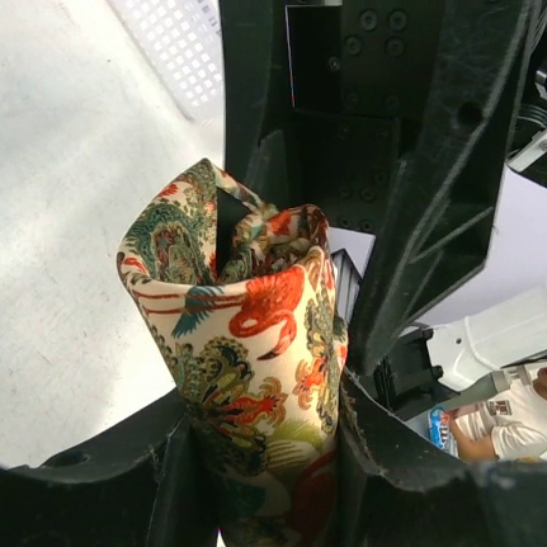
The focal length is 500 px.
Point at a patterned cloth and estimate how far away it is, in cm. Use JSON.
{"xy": [250, 336], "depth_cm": 8.1}
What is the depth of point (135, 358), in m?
0.356
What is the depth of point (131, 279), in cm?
8.3
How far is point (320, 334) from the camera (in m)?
0.093
